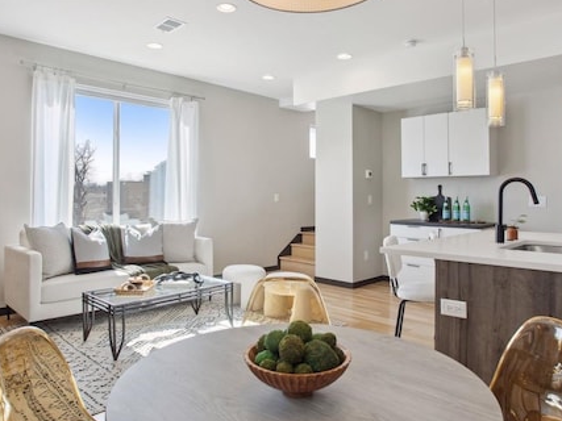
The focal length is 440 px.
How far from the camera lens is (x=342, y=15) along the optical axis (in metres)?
3.68

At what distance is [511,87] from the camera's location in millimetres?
4695

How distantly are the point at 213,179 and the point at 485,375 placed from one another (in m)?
4.61

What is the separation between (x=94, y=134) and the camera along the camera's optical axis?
5081 mm

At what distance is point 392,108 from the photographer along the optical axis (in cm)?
592

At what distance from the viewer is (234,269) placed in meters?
4.57

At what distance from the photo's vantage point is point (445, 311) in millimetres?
2199

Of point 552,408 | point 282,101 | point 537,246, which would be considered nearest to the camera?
point 552,408

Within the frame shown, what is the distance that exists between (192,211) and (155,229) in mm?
912

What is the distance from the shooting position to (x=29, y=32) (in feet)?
13.6

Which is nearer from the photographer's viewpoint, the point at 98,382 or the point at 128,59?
the point at 98,382

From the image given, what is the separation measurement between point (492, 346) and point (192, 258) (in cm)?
356

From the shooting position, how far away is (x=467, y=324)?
7.01ft

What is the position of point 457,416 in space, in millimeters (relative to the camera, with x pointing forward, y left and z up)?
(927, -369, -431)

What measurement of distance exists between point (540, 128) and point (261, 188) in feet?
12.2

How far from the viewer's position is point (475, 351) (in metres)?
2.11

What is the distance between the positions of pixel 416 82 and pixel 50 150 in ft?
12.5

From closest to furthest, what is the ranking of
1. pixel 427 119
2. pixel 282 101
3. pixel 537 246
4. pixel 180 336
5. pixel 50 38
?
pixel 537 246
pixel 180 336
pixel 50 38
pixel 427 119
pixel 282 101

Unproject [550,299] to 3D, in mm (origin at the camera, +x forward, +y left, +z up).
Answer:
(1893, -1152, -379)

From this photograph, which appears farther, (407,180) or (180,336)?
(407,180)

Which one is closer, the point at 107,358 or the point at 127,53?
the point at 107,358

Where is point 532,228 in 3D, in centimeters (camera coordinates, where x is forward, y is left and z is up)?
(479, -272, -19)

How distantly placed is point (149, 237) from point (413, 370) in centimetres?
404
